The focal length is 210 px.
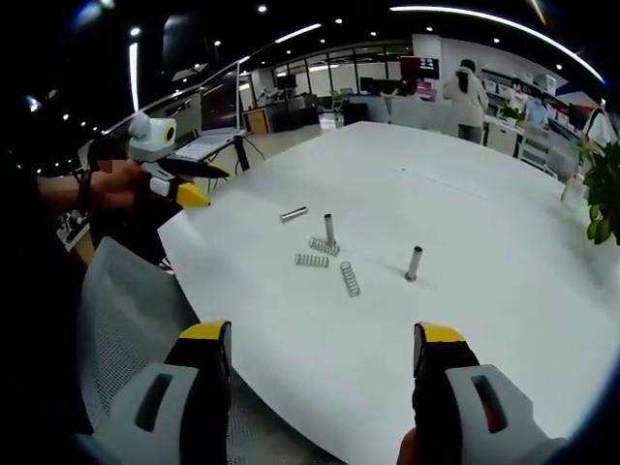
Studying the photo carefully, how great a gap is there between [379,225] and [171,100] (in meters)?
6.830

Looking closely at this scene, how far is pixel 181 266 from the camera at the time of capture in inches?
13.78

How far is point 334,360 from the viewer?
199 millimetres

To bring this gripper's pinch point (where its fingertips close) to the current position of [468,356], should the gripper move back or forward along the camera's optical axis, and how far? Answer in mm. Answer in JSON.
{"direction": "back", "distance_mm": 65}

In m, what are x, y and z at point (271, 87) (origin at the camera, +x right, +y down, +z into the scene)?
(-1.355, -4.382, 4.758)

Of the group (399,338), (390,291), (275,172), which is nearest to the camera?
(399,338)

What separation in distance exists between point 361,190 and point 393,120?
3.142 ft

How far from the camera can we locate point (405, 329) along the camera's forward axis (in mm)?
212

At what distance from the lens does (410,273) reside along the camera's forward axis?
0.258 meters

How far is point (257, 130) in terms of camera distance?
4.782 m

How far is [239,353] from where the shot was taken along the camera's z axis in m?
0.216

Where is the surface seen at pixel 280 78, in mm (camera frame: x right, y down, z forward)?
(-963, -4063, 4072)

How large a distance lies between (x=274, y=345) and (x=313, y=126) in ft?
17.758

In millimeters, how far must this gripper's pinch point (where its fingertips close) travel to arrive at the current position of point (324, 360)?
109

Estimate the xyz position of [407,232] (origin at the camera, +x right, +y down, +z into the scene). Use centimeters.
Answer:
(15.5, -0.7, 33.3)

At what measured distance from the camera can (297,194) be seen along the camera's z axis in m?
0.485

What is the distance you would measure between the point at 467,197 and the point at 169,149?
2.039 feet

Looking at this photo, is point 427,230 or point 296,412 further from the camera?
point 427,230

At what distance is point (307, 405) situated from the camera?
0.162 meters

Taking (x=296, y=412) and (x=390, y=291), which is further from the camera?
(x=390, y=291)

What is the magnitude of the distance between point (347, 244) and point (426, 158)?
0.476 m

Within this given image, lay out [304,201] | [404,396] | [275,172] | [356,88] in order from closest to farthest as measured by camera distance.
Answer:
1. [404,396]
2. [304,201]
3. [275,172]
4. [356,88]

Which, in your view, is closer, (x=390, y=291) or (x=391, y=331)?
(x=391, y=331)

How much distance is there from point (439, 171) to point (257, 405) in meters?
0.654

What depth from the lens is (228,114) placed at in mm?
530

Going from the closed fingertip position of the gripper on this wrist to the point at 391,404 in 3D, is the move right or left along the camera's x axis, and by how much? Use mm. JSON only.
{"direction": "right", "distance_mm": 72}

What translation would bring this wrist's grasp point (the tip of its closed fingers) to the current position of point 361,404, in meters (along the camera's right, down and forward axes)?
(0.041, 0.111, 0.030)
